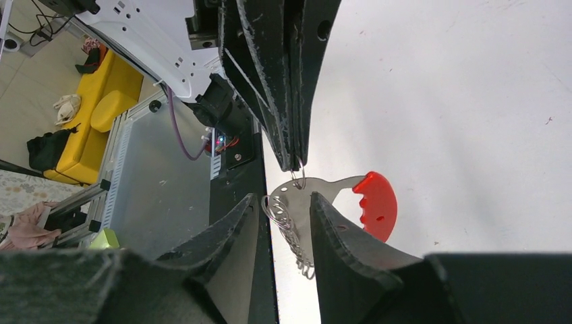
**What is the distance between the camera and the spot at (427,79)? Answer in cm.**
Along the camera's viewing axis, the spot at (427,79) is 46.9 centimetres out.

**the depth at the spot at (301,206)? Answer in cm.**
From the lens, the spot at (301,206) is about 19.6 centimetres away.

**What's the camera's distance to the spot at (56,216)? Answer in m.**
The spot at (56,216) sits 0.869 metres from the camera.

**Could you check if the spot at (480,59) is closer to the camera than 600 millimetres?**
Yes.

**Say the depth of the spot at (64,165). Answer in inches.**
The depth of the spot at (64,165) is 83.9 inches.

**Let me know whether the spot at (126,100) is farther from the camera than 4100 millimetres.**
No.

